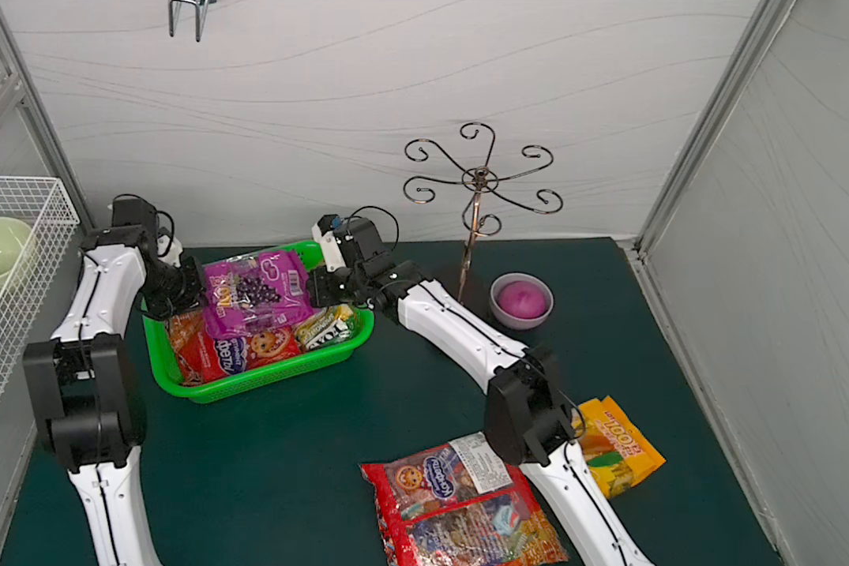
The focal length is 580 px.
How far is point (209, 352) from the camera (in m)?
0.999
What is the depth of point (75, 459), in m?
0.586
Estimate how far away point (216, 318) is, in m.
0.979
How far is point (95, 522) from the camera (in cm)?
61.0
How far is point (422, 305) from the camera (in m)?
0.755
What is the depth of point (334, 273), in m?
0.931
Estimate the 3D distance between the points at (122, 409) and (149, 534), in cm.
18.9
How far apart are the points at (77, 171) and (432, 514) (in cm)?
90.2
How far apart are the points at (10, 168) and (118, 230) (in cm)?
37.0
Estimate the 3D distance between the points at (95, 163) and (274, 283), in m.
0.435
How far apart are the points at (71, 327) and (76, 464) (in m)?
0.140
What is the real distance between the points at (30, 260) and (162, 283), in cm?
18.4
